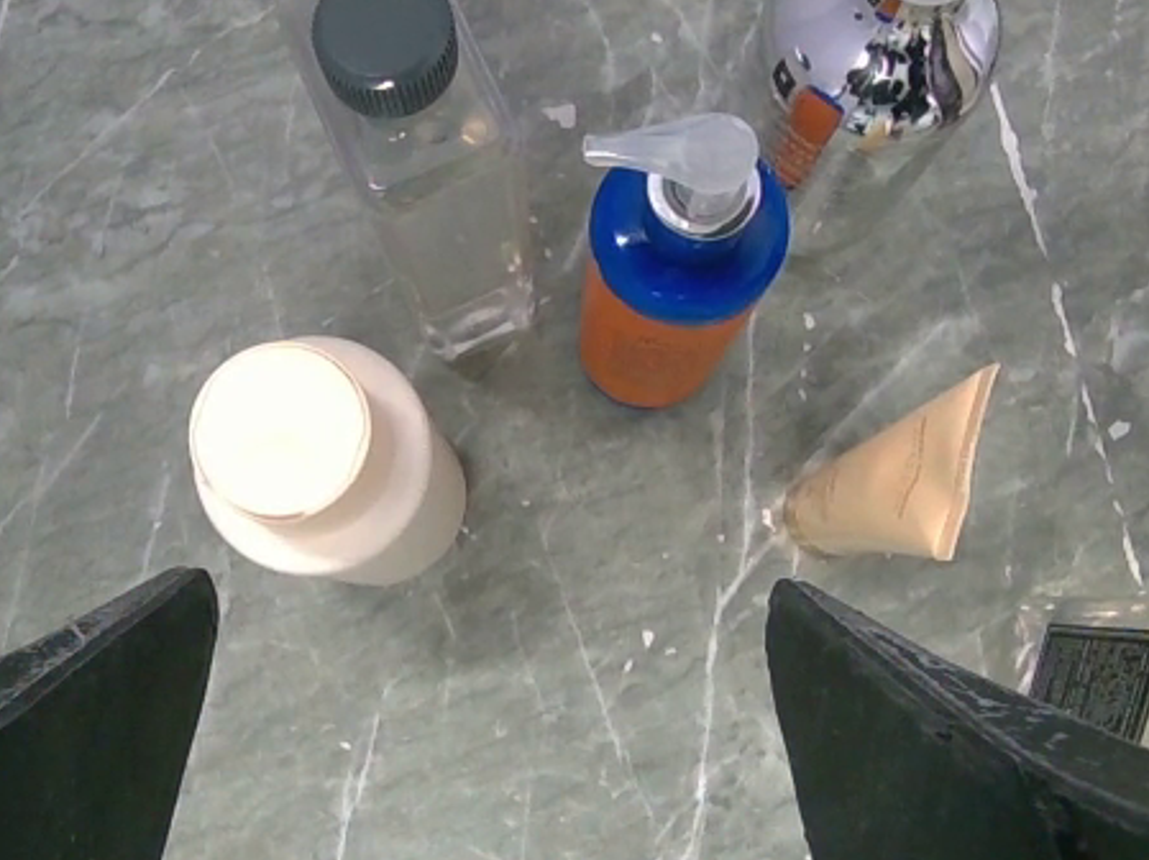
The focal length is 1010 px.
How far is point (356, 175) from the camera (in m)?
0.26
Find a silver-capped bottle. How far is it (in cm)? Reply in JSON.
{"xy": [884, 26], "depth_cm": 28.5}
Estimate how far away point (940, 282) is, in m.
0.41
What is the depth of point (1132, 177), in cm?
41.0
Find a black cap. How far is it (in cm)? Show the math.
Position in the image: (382, 26)
Opposite edges: (313, 39), (456, 39)
Size in the image = 456 − 313 = 143 px
Real size ≈ 3.5 cm
Distance = focal length × real size ÷ size in the image = 1010 × 3.5 ÷ 143 = 24.7 cm
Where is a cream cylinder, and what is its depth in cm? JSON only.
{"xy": [326, 474], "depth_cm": 25.3}
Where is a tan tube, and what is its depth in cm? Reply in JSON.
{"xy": [894, 495], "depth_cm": 28.7}
